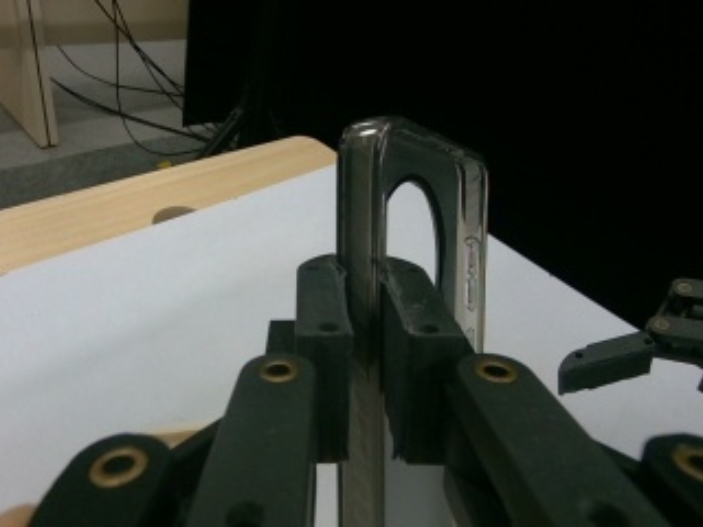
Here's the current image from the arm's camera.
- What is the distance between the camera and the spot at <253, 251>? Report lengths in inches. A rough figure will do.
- 16 in.
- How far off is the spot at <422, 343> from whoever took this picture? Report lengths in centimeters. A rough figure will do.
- 8 cm.
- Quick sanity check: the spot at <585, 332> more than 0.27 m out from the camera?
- Yes.
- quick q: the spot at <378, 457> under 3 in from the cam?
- No.
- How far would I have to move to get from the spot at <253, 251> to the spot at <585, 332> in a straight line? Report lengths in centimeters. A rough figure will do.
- 29 cm.
